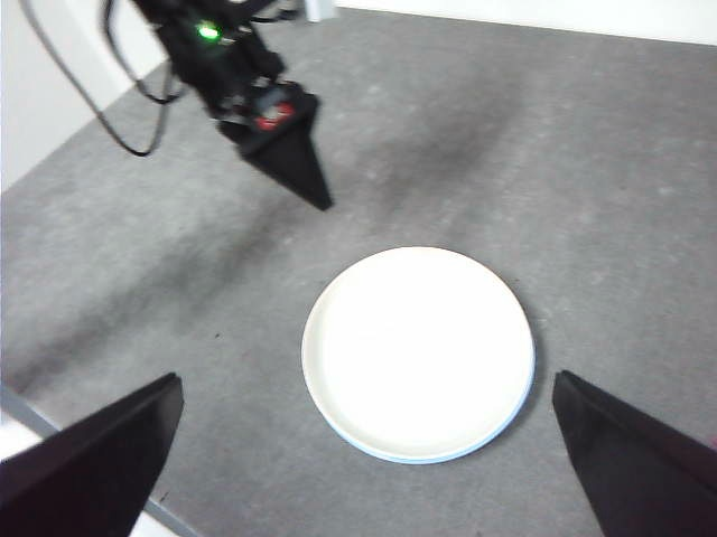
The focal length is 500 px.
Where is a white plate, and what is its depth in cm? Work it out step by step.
Pixel: (419, 357)
Endpoints: (303, 355), (533, 355)
Apparent size = 533 - 303 = 230 px
Actual size ≈ 20.9 cm
Distance from the camera = focal length * actual size / apparent size = 500 * 20.9 / 230 = 45.4 cm
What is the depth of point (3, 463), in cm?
8.2
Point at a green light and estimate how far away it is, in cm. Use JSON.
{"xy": [207, 30], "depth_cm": 33.2}
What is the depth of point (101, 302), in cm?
58.7
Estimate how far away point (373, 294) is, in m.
0.51
